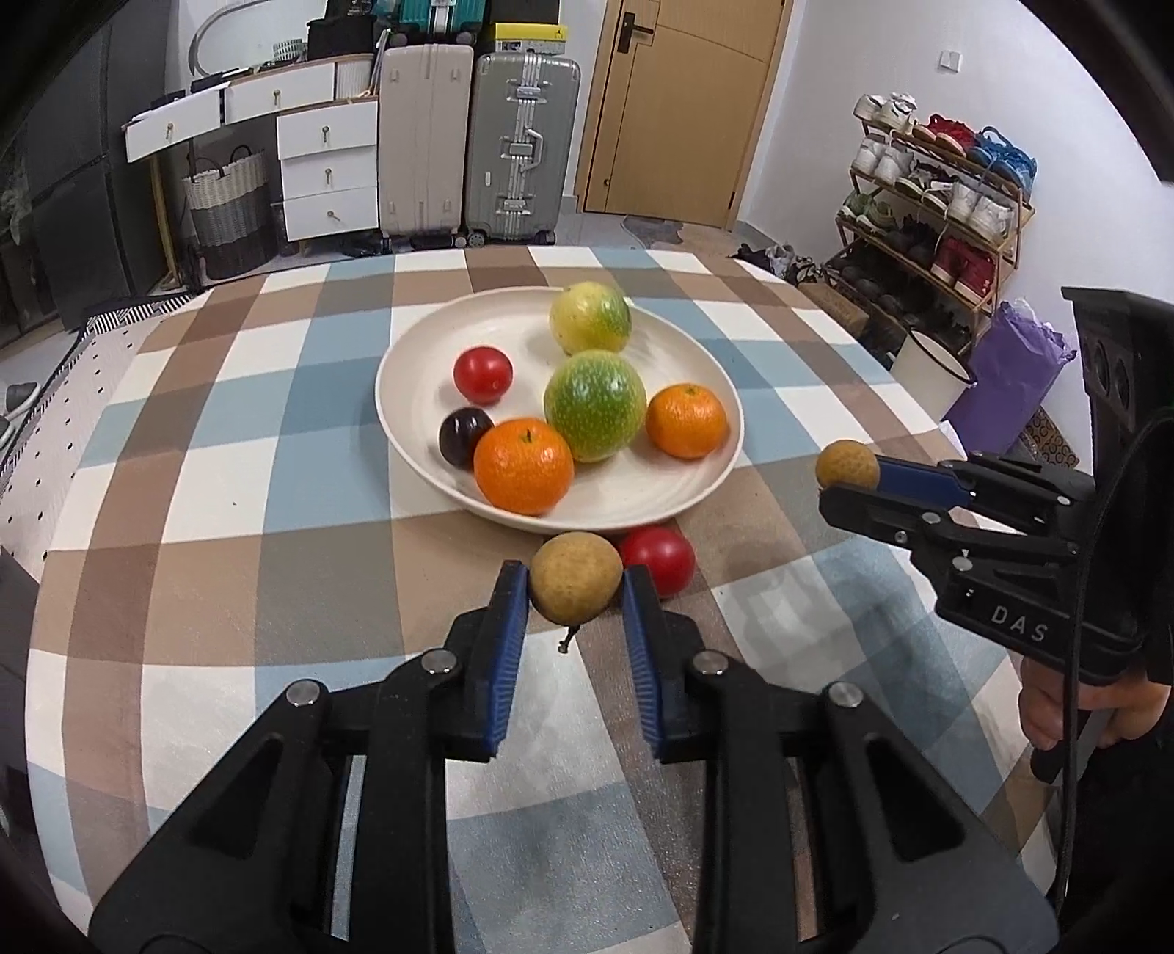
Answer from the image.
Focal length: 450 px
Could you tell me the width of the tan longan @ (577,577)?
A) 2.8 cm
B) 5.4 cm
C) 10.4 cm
A)
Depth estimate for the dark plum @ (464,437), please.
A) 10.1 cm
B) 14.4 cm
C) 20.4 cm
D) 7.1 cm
C)
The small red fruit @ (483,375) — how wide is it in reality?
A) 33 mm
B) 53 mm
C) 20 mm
A)
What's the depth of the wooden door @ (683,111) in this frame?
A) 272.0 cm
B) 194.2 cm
B)
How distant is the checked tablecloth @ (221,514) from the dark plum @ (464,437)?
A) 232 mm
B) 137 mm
B)
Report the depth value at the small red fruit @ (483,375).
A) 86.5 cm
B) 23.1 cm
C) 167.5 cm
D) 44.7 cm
B)
